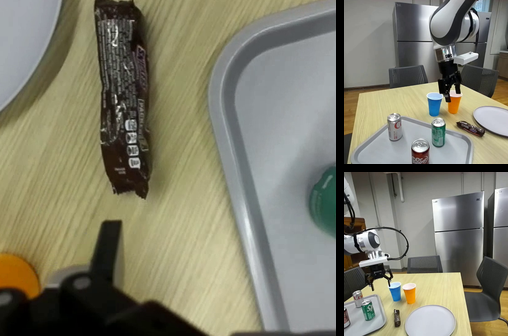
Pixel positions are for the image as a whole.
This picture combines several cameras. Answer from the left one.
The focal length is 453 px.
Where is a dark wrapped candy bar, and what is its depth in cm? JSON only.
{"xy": [124, 99], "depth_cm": 30.2}
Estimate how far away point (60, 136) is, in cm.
33.6
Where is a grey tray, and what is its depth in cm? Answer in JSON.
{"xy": [317, 91], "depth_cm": 32.7}
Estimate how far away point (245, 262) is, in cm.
33.9
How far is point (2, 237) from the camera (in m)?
0.34
